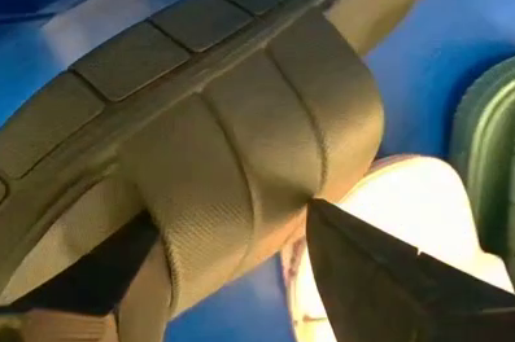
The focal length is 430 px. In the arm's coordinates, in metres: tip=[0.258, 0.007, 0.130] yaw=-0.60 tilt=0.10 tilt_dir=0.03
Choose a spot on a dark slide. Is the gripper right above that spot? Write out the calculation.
Dark slide: pixel (188, 132)
Where the gripper would land: (251, 215)
Offset right in the picture ≈ -0.016 m
Offset up in the picture ≈ 0.024 m
Picture right, in the arm's axes = (cos(yaw), sin(yaw)) = (cos(-0.60), sin(-0.60)) = (0.825, -0.565)
Picture up, in the arm's axes = (-sin(yaw), cos(yaw)) = (0.565, 0.825)
Move = offset right * picture right + offset up * picture up = -0.016 * (0.825, -0.565) + 0.024 * (0.565, 0.825) = (0.000, 0.029) m
Goal = tip + move = (0.258, 0.007) + (0.000, 0.029) = (0.258, 0.036) m
Distance to move = sqrt(0.000^2 + 0.029^2) = 0.029 m
Lined up (within 0.02 m)? 0.029 >= 0.02, so no
